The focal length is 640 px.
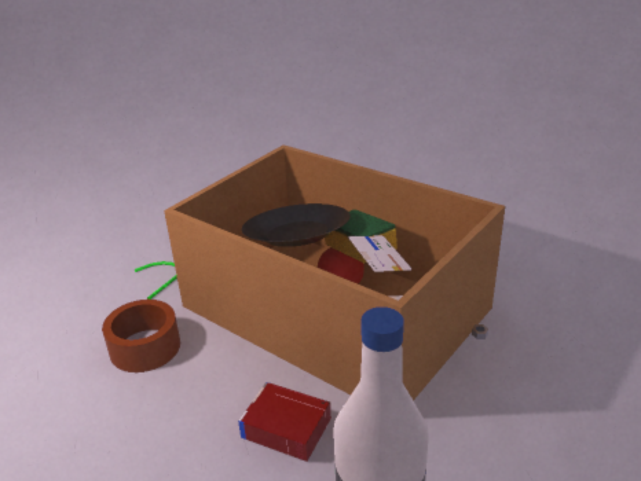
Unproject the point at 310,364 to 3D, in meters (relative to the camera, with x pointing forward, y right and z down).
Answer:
(0.828, -0.014, 0.162)

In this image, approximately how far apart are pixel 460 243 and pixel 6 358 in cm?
64.4

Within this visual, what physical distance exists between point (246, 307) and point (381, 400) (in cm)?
40.7

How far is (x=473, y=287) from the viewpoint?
0.85 metres

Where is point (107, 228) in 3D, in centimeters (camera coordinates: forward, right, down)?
(117.6, -39.9, -2.2)

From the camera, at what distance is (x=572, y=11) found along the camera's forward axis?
2.34 metres

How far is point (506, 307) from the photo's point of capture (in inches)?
37.05

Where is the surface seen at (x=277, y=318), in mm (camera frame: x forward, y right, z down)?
(826, -56, 101)

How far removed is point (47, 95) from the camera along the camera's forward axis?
185.2 centimetres

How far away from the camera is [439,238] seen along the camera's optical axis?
0.93 metres

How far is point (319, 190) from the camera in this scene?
1032 mm

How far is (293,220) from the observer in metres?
0.96

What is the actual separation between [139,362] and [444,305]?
40.5 cm

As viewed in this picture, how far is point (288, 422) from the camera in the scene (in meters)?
0.73

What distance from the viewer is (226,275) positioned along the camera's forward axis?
85.5 centimetres

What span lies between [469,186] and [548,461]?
646 millimetres
